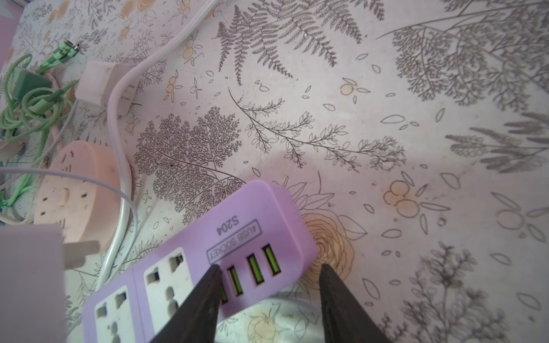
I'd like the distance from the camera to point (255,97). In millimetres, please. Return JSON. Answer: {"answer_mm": 146}
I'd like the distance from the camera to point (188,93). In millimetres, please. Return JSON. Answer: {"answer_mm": 177}
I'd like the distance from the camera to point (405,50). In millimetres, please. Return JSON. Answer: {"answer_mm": 111}
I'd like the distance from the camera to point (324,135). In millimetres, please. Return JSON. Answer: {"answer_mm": 121}
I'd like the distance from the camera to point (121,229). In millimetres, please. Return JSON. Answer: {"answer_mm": 169}
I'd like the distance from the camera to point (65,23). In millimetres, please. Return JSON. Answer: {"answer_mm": 333}
